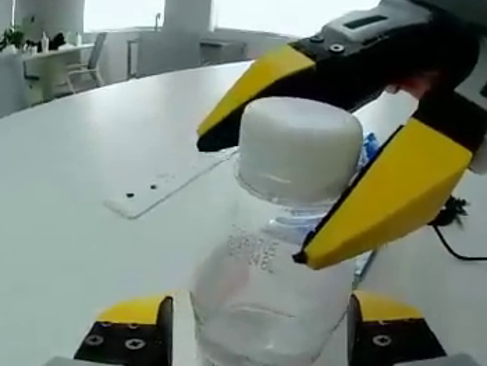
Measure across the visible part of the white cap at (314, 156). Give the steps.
Real size: about 3.0 cm
Opposite edges: (240, 141), (357, 165)
Size in pixels = sqrt((357 - 240)^2 + (165 - 141)^2) = 119 px
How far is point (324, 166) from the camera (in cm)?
6.7
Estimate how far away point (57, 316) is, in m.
0.168
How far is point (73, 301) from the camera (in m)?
0.186
